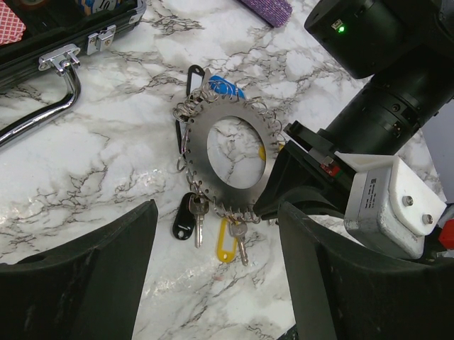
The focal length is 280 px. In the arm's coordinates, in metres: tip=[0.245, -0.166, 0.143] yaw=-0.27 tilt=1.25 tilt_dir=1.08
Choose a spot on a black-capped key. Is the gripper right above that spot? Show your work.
Black-capped key: at (183, 227)
Where the gripper would land: (143, 230)
Error right in the picture ≈ 0.037 m
Error up in the picture ≈ 0.005 m
Picture right, in the arm's axes = (cos(yaw), sin(yaw)) = (cos(-0.27), sin(-0.27)) = (0.964, -0.267)
Picture up, in the arm's axes = (-sin(yaw), cos(yaw)) = (0.267, 0.964)
Move = error right * picture right + error up * picture up = 0.037 * (0.964, -0.267) + 0.005 * (0.267, 0.964) = (0.037, -0.005) m
New position = tip + move = (0.245, -0.166) + (0.037, -0.005) = (0.282, -0.171) m
Length of the move = sqrt(0.037^2 + (-0.005)^2) = 0.037 m
Lined up (within 0.02 m)? 0.037 >= 0.02, so no
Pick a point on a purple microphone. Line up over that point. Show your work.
Purple microphone: at (274, 10)
Where the gripper would land: (143, 230)
Error right in the picture ≈ 0.145 m
Error up in the picture ≈ 0.312 m
Picture right, in the arm's axes = (cos(yaw), sin(yaw)) = (cos(-0.27), sin(-0.27)) = (0.964, -0.267)
Picture up, in the arm's axes = (-sin(yaw), cos(yaw)) = (0.267, 0.964)
Move = error right * picture right + error up * picture up = 0.145 * (0.964, -0.267) + 0.312 * (0.267, 0.964) = (0.223, 0.262) m
New position = tip + move = (0.245, -0.166) + (0.223, 0.262) = (0.468, 0.096) m
Length of the move = sqrt(0.223^2 + 0.262^2) = 0.344 m
Already lined up (within 0.02 m)? 0.344 >= 0.02, so no
